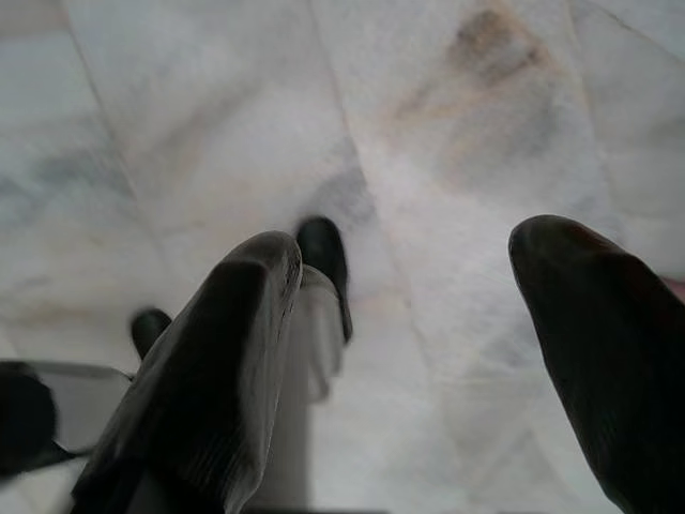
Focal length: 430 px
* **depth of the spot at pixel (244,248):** 85 mm.
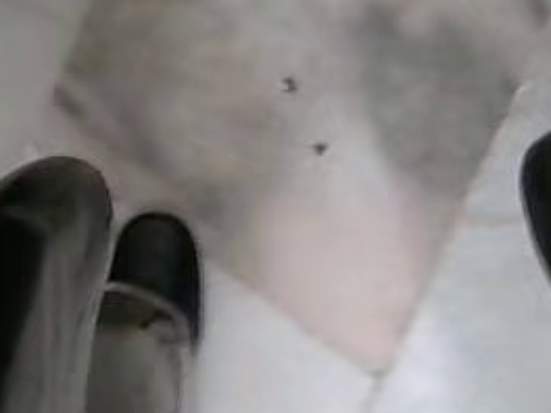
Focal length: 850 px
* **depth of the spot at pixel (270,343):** 625 mm.
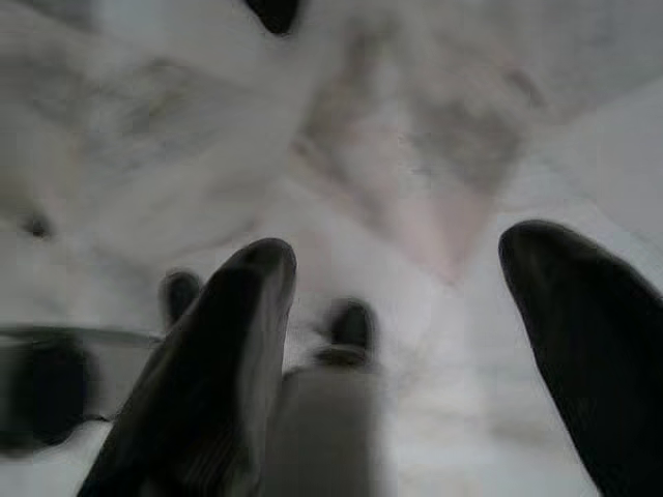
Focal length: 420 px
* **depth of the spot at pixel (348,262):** 613 mm.
